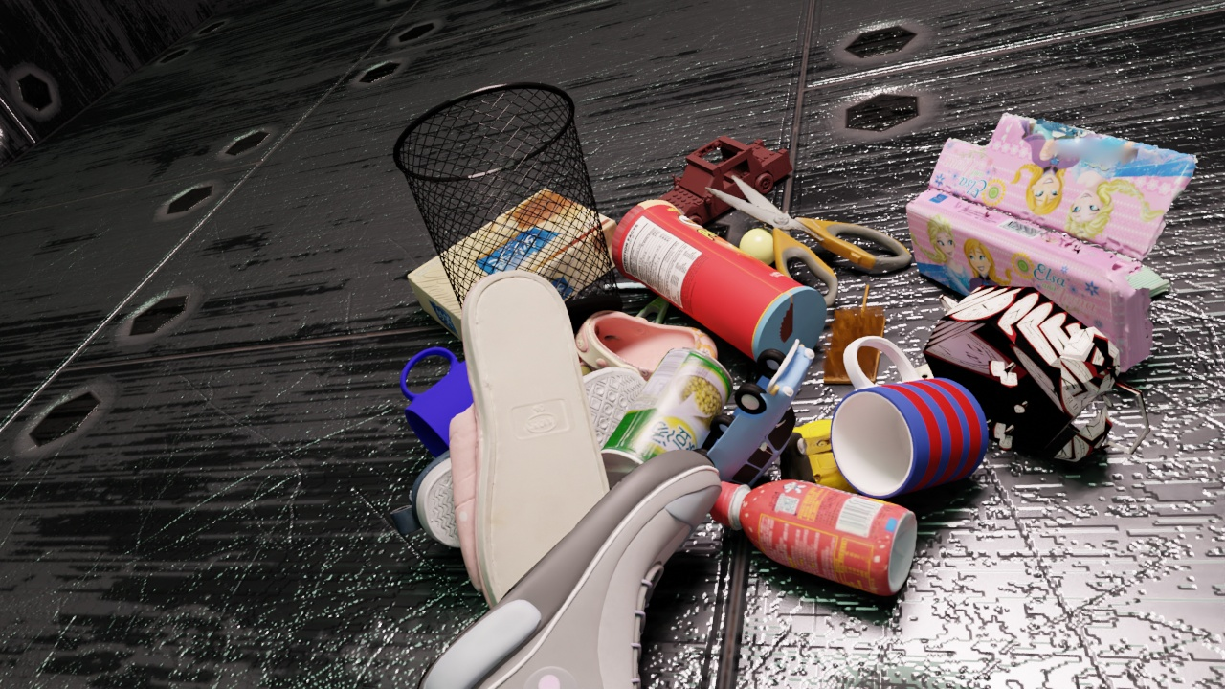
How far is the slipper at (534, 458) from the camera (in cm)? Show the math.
Edges: (483, 280), (496, 606)
Actual size across the view ≈ 24.3 cm
Apparent size = √((496 - 483)² + (606 - 280)²) = 326 px
Focal length ≈ 880 px
Depth = focal length · actual size / apparent size = 880 · 24.3 / 326 = 65.6 cm
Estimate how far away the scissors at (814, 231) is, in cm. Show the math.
Edges: (706, 189), (906, 266)
Actual size across the view ≈ 21.2 cm
Apparent size = √((906 - 706)² + (266 - 189)²) = 214 px
Depth = focal length · actual size / apparent size = 880 · 21.2 / 214 = 87.2 cm
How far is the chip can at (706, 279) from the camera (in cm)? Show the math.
Edges: (618, 225), (817, 344)
Actual size across the view ≈ 21.7 cm
Apparent size = √((817 - 618)² + (344 - 225)²) = 232 px
Depth = focal length · actual size / apparent size = 880 · 21.7 / 232 = 82.3 cm
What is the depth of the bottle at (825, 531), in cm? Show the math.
Edges: (716, 499), (913, 558)
Actual size across the view ≈ 14.2 cm
Apparent size = √((913 - 716)² + (558 - 499)²) = 206 px
Depth = focal length · actual size / apparent size = 880 · 14.2 / 206 = 60.7 cm
